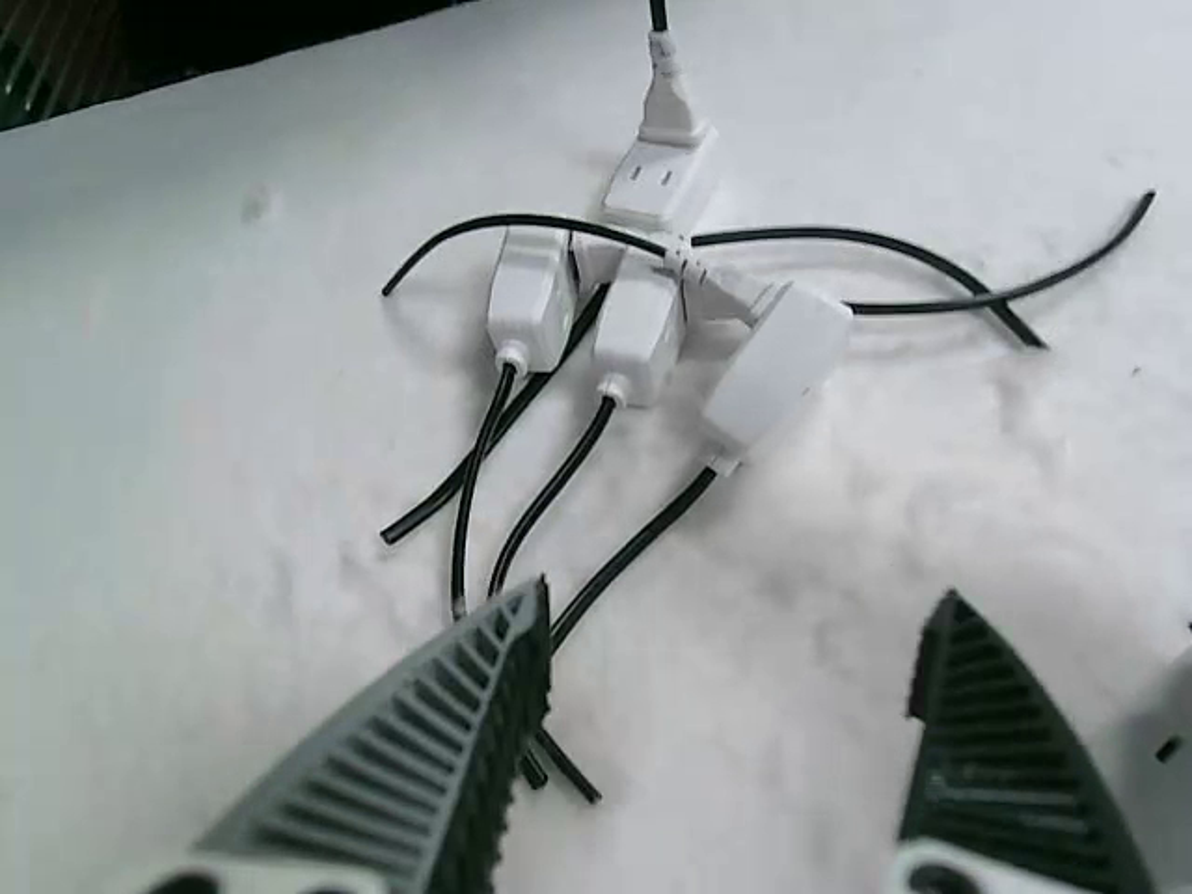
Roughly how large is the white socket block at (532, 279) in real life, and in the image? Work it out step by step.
Actual size: about 4.6 cm
Edges: (527, 372), (536, 230)
Apparent size = sqrt((536 - 527)^2 + (372 - 230)^2) = 142 px
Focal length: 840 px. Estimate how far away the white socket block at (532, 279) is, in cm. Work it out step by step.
Depth = focal length * actual size / apparent size = 840 * 4.6 / 142 = 27.2 cm
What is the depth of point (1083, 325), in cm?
24.8
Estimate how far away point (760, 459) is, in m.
0.245
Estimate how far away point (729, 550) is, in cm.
23.2
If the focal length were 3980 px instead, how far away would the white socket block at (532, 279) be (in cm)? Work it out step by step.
Depth = focal length * actual size / apparent size = 3980 * 4.6 / 142 = 128.9 cm
